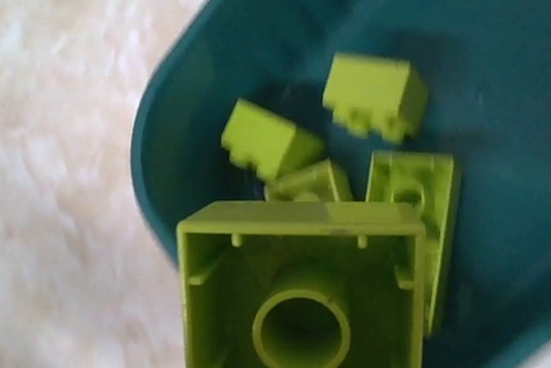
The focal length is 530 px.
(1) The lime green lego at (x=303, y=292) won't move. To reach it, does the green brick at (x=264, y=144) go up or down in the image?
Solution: Down.
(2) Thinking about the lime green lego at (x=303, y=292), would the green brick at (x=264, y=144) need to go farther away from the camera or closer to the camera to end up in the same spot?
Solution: Closer.
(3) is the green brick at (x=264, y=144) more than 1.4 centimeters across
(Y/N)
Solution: Y.
